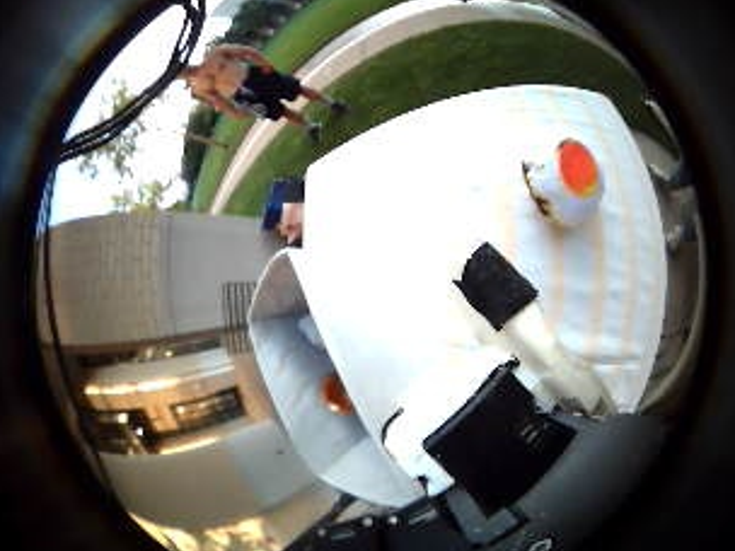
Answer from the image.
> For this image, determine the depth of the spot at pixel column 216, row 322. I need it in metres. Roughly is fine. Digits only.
1.03
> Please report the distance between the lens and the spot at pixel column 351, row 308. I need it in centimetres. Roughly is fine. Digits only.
21
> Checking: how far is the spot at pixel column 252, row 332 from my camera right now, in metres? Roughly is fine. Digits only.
0.31
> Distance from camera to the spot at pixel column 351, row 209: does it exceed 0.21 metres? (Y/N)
Y
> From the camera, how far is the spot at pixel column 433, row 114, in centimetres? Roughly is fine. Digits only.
24
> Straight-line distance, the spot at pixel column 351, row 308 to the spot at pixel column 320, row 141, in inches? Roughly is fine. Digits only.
83
